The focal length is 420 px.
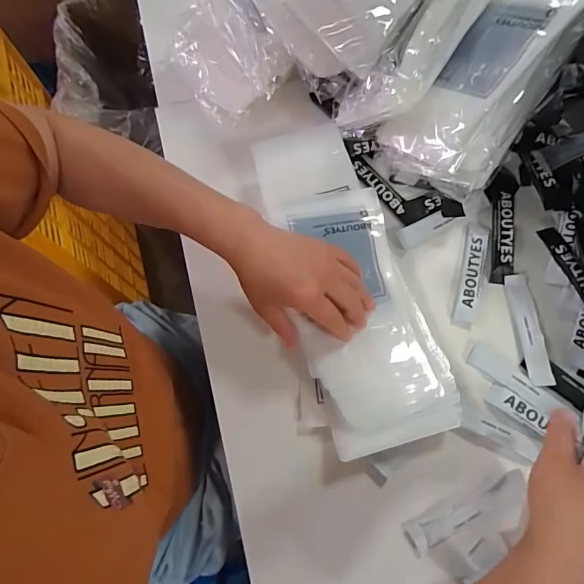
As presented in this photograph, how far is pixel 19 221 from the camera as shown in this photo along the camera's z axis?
1.049ft

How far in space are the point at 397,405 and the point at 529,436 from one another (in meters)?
0.140

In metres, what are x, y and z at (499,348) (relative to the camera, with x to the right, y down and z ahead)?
(0.219, 0.060, 0.442)

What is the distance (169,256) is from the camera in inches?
46.21

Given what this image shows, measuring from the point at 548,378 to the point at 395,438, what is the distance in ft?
0.583

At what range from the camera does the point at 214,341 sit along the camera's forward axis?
17.83 inches

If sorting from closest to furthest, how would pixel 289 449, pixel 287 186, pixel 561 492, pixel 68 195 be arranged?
pixel 561 492 → pixel 68 195 → pixel 289 449 → pixel 287 186

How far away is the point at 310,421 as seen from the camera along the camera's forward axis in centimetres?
41.9

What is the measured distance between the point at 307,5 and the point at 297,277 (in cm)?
26.2

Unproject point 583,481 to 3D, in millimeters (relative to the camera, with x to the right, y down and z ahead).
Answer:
(218, 142, 312)

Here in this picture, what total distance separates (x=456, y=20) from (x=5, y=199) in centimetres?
43.8

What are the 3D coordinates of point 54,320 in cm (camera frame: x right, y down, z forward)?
(-17.7, 2.2, 31.3)

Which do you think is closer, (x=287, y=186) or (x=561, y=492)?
(x=561, y=492)

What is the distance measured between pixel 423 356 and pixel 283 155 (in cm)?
26.4

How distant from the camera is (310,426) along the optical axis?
1.364ft

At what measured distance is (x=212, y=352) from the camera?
45.0 cm

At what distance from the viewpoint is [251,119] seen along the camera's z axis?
1.673 ft

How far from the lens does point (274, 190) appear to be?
0.467 m

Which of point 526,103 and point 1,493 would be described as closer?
point 1,493

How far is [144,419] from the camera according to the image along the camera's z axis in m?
0.416

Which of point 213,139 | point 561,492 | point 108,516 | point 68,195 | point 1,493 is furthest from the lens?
point 213,139

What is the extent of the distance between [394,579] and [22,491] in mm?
332
